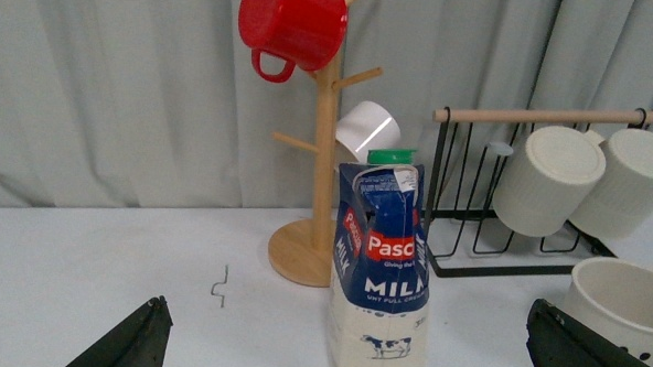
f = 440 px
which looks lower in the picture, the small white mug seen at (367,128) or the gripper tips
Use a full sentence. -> The gripper tips are lower in the picture.
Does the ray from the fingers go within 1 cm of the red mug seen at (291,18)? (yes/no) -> no
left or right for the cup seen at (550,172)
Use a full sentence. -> To bring the tool in line with the cup seen at (550,172), nudge it right.
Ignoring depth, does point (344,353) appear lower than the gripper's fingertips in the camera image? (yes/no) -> Yes.
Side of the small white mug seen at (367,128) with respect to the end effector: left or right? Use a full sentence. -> The small white mug seen at (367,128) lies to the gripper's right.
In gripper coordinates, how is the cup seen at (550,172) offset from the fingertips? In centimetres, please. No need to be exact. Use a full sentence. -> The fingertips will meet the cup seen at (550,172) after a gripper-frame move of 23 cm right, 11 cm down and 30 cm forward.
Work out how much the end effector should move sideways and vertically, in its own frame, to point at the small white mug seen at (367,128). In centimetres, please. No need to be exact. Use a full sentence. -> In the gripper's frame, pointing the fingers straight at the small white mug seen at (367,128) calls for a shift of 6 cm right and 9 cm down.
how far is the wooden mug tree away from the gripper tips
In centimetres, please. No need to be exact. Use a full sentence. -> From the end effector fingertips to the wooden mug tree it is 43 cm.
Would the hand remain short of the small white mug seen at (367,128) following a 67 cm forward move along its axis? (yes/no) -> no
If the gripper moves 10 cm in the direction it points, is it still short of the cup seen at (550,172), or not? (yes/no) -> yes
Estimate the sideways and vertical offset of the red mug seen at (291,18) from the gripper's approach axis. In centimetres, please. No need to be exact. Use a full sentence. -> To center the red mug seen at (291,18) on the tool axis, the gripper moves 2 cm left and 3 cm up.
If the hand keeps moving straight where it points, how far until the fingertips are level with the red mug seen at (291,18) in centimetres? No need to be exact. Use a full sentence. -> Only counting the approach direction, the red mug seen at (291,18) is forward of the fingertip plane by 30 cm.
